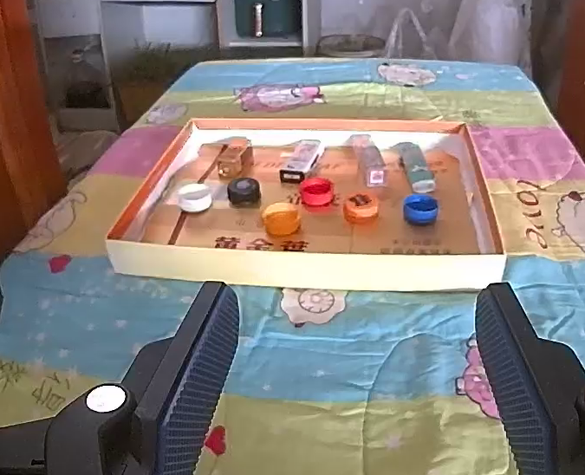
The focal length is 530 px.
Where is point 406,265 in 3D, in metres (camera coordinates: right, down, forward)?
(0.078, 0.020, 0.365)

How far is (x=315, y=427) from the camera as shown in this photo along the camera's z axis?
29.5 centimetres

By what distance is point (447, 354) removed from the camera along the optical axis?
0.328 metres

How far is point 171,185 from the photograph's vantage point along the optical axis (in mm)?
513

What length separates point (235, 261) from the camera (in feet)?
1.271

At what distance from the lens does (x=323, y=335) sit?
354 mm

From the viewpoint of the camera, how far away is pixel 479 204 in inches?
17.42

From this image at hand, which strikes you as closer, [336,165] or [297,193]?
[297,193]

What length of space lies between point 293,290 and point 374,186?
151 mm

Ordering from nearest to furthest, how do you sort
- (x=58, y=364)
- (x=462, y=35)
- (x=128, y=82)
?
(x=58, y=364) → (x=462, y=35) → (x=128, y=82)

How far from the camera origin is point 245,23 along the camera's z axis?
1918 mm

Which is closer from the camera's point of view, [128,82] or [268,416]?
[268,416]

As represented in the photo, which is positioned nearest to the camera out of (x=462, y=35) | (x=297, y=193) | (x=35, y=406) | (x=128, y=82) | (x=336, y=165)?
(x=35, y=406)

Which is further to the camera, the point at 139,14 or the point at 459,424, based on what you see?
the point at 139,14

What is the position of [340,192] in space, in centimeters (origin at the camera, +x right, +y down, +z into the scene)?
(4.3, -4.1, 48.8)

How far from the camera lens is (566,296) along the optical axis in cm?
35.7

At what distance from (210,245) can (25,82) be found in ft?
0.771

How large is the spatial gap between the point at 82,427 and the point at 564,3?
73.36 inches

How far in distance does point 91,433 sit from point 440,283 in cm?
32.5

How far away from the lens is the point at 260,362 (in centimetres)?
33.9

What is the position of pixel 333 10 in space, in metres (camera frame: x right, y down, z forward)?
(0.162, -0.966, 2.146)

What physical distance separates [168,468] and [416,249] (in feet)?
1.171

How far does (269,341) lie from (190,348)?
0.259 metres
